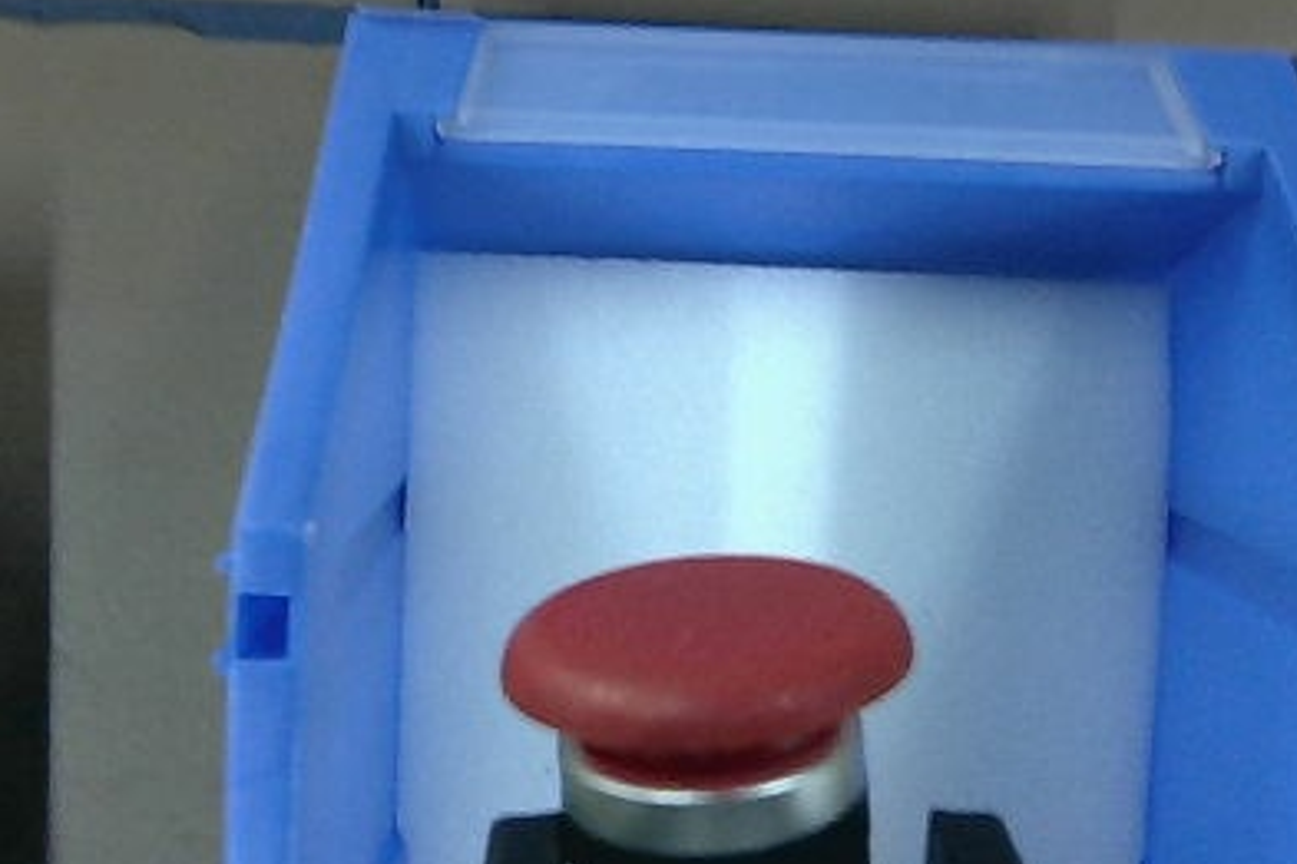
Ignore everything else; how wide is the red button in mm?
Roughly 39 millimetres
